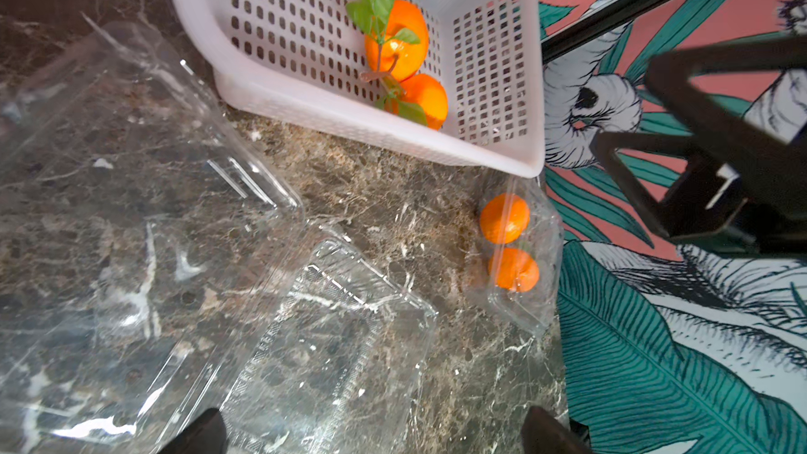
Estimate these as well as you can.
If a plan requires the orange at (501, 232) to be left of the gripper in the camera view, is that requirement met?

No

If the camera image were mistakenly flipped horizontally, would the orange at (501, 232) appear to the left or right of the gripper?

Left

